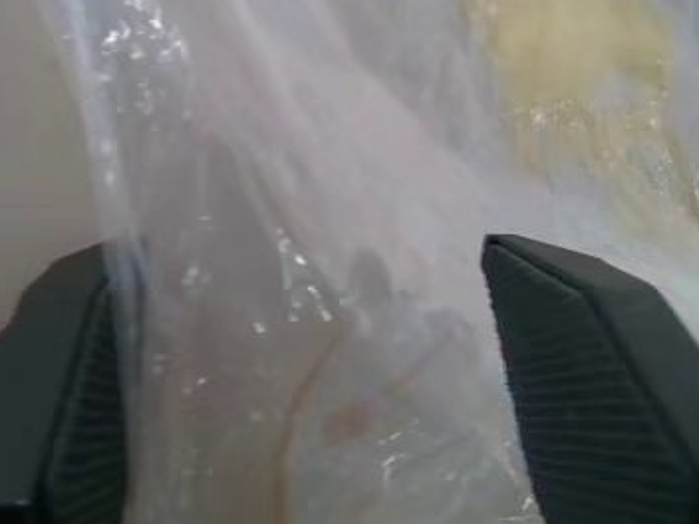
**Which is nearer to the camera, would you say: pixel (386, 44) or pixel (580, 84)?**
pixel (386, 44)

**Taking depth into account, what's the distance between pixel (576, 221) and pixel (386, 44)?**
roughly 0.06 m

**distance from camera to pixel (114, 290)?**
roughly 0.09 m

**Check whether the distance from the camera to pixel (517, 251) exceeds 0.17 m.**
no

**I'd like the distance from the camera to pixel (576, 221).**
roughly 0.18 m

